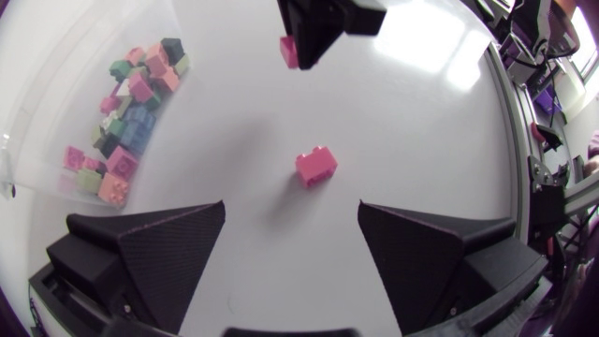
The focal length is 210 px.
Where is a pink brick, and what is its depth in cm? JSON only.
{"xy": [316, 164], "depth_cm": 17.5}
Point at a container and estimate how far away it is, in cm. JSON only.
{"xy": [129, 26], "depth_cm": 13.2}
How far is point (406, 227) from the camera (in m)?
0.062
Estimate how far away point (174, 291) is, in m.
0.055
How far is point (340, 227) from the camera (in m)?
0.182
